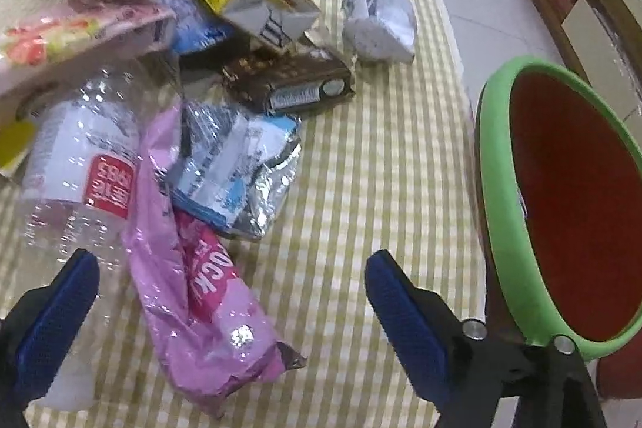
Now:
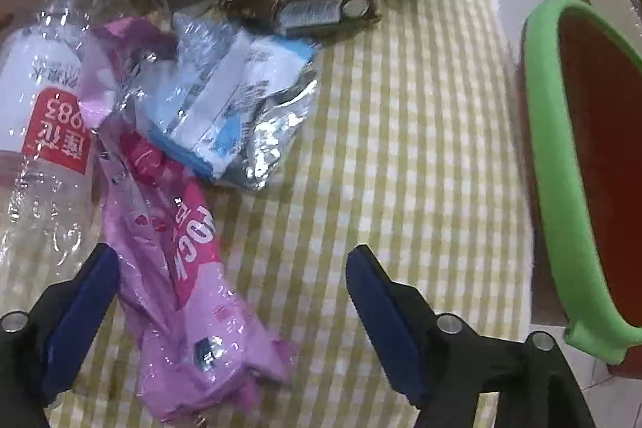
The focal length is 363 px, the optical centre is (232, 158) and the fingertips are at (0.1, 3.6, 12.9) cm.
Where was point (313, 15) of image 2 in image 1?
[298, 97]
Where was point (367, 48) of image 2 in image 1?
[344, 118]
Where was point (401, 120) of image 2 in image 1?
[370, 178]
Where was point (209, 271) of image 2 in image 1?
[236, 285]
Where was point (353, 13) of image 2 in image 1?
[331, 92]
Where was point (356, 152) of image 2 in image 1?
[332, 204]
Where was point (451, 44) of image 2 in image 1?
[416, 110]
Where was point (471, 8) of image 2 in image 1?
[438, 75]
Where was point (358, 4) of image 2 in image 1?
[335, 84]
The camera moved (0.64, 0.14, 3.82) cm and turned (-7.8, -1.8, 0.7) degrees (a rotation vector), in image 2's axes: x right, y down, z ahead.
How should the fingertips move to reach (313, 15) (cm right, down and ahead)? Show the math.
Same point in image 1: (298, 97)
Lens distortion: too large to triangulate
Estimated depth: about 13.9 cm
Right of the camera: about 3.4 cm
Down from the camera: about -5.9 cm
Offset = (right, down, depth) - fingertips = (3.4, -5.9, 13.9) - (0.1, 3.6, 12.9) = (3.3, -9.5, 1.0) cm
Between the fingers? no
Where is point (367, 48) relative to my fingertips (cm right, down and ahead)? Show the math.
Same point in image 1: (344, 118)
Lens distortion: too large to triangulate
Estimated depth: about 16.4 cm
Right of the camera: about 6.7 cm
Down from the camera: about -5.4 cm
Offset = (right, down, depth) - fingertips = (6.7, -5.4, 16.4) - (0.1, 3.6, 12.9) = (6.6, -9.0, 3.5) cm
Between the fingers? no
